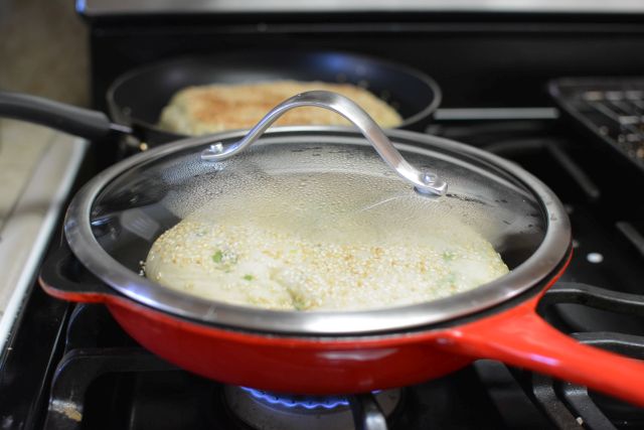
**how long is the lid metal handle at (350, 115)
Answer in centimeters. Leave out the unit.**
13.0

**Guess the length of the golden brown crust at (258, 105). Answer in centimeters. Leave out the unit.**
19.0

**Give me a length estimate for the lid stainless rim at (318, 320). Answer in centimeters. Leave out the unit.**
22.6

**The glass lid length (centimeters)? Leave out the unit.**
27.4

